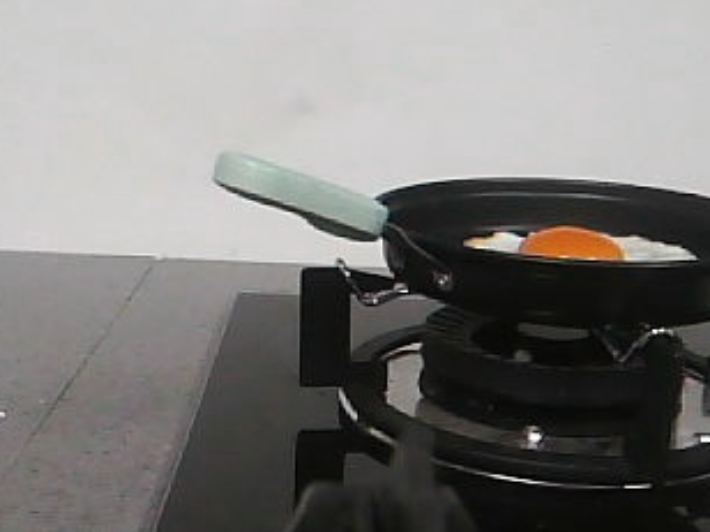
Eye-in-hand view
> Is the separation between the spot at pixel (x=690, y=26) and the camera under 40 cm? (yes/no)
No
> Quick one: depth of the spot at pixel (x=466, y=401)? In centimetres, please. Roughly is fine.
Close to 44 cm.
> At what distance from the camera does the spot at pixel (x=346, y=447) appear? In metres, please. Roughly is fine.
I'd say 0.44 m.
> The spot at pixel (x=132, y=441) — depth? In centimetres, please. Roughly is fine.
I'd say 45 cm.
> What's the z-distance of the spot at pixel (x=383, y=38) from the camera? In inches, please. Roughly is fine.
I'd say 28 in.
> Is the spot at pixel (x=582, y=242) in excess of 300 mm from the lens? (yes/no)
Yes
